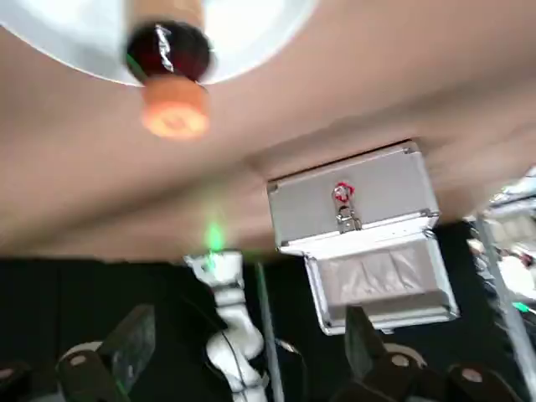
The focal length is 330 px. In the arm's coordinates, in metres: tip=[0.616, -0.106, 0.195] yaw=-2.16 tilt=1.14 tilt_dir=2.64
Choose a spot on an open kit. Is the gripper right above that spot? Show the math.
Open kit: pixel (367, 224)
Where the gripper would land: (202, 15)
Gap right in the picture ~ 0.167 m
Gap up in the picture ~ -0.304 m
Picture right, in the arm's axes = (cos(yaw), sin(yaw)) = (cos(-2.16), sin(-2.16)) = (-0.556, -0.831)
Picture up, in the arm's axes = (-sin(yaw), cos(yaw)) = (0.831, -0.556)
Move = gap right * picture right + gap up * picture up = 0.167 * (-0.556, -0.831) + (-0.304) * (0.831, -0.556) = (-0.345, 0.030) m
Target = tip + move = (0.616, -0.106) + (-0.345, 0.030) = (0.271, -0.076) m
Distance to move = sqrt((-0.345)**2 + 0.030**2) = 0.346 m
Lined up (within 0.02 m)? 0.346 >= 0.02, so no
